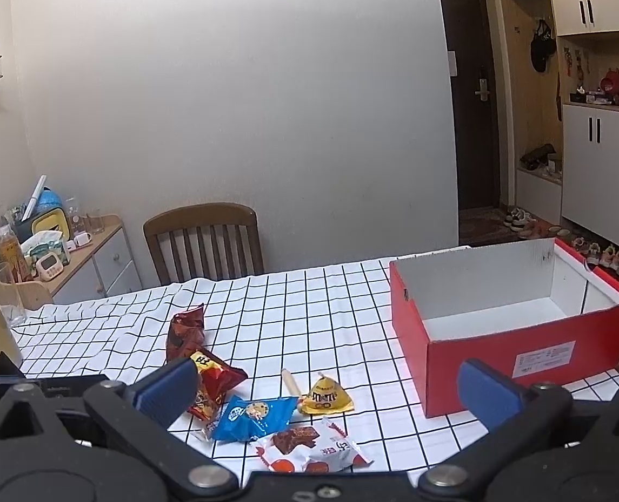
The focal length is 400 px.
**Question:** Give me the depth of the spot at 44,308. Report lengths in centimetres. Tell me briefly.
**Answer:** Relative to the camera, the spot at 44,308 sits at a depth of 81.4 centimetres.

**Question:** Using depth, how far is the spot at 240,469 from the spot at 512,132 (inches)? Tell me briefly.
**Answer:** The distance from the spot at 240,469 to the spot at 512,132 is 124.9 inches.

